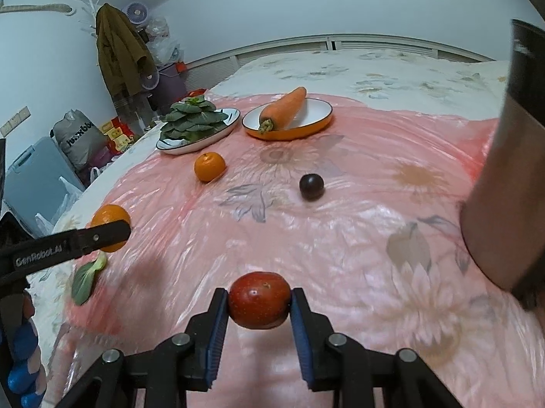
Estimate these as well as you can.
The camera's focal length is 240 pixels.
gripper aperture needed for the red fruit in centimetres?
3
Work out how far the carrot is from the camera's viewpoint. (Unit: centimetres)
35
What's the 3D distance the carrot at (276, 115) to the red fruit at (259, 296) in centimetres?
33
